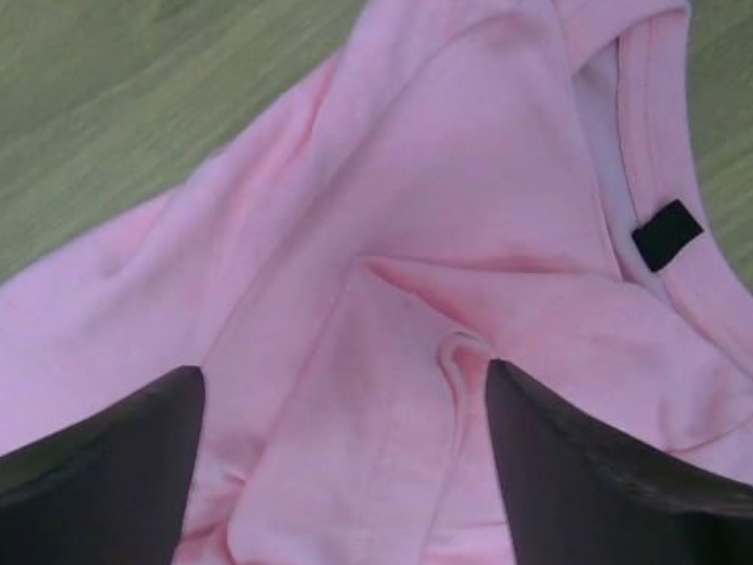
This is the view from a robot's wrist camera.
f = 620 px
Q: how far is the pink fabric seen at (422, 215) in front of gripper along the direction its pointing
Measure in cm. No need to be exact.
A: About 8 centimeters along the axis.
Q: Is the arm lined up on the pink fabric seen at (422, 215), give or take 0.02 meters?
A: no
